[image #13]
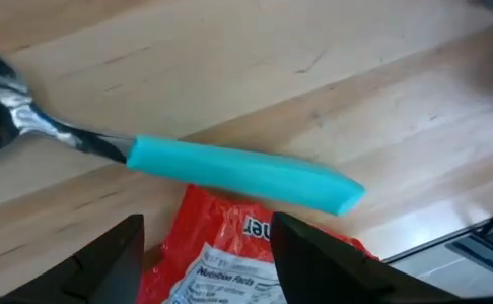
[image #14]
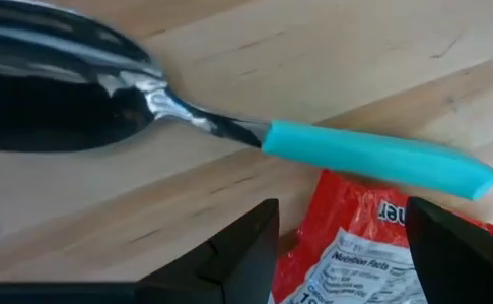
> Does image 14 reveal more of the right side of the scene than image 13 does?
no
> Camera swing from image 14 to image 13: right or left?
right
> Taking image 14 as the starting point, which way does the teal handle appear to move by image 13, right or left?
left
